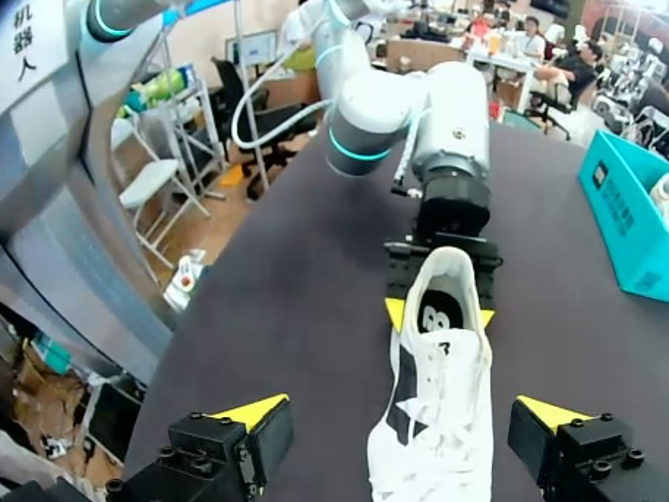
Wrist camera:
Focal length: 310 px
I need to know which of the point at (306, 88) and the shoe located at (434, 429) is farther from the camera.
That would be the point at (306, 88).
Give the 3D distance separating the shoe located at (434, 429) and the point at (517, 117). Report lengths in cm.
I'd say 222.0 cm.
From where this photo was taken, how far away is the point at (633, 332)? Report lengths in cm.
About 27.9 cm.
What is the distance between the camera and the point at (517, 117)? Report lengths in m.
That's 1.739 m.
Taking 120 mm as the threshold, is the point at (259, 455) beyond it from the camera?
no
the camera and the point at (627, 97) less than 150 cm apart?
no
